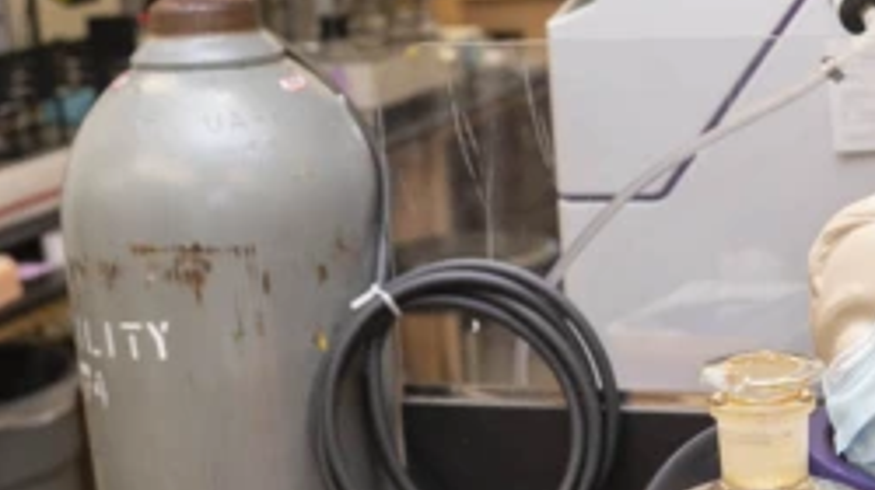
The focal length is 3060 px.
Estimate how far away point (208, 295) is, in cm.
201.6
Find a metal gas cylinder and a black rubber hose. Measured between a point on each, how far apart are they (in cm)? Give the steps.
Metal gas cylinder: pixel (211, 299), depth ≈ 201.6 cm
Black rubber hose: pixel (376, 393), depth ≈ 205.4 cm
Offset in the image plane ≈ 12.2 cm
Depth offset = 205.4 - 201.6 = 3.8 cm
Straight-line distance = sqrt(offset in the image plane^2 + depth offset^2) = sqrt(12.2^2 + 3.8^2) = 12.8 cm
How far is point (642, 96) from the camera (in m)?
2.592
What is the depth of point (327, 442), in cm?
199.7
